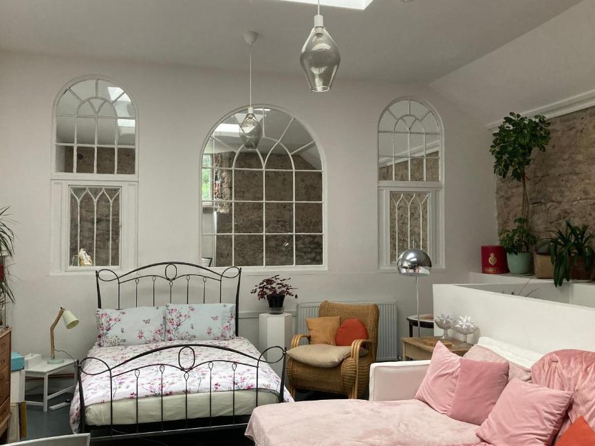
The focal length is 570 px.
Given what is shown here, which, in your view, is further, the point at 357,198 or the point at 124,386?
the point at 357,198

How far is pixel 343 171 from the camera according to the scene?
6453 mm

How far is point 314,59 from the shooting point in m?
2.36

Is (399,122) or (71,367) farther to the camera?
(399,122)

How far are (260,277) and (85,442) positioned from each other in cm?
376

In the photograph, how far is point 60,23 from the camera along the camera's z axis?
190 inches

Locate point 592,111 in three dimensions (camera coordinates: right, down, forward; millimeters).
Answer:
(2822, -1062, 5404)

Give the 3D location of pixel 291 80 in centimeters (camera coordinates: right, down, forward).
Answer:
(-7, -161, 636)

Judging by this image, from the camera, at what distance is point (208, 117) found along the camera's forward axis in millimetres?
6094

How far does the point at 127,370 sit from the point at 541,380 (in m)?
2.86

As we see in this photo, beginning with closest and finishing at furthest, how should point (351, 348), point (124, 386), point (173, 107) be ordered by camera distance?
point (124, 386), point (351, 348), point (173, 107)

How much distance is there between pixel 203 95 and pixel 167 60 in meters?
0.52

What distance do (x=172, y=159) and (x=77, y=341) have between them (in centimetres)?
207

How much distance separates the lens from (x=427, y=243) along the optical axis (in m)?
6.78

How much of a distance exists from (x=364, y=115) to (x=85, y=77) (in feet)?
10.0

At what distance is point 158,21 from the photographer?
4.78m

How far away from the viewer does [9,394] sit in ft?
13.8

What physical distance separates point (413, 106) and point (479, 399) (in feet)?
13.9

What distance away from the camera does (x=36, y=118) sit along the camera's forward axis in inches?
223

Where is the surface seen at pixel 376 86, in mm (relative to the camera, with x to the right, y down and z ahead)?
(922, -1592, 6592)

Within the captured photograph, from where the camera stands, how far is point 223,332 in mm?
5479

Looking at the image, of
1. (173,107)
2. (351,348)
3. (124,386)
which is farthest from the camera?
(173,107)
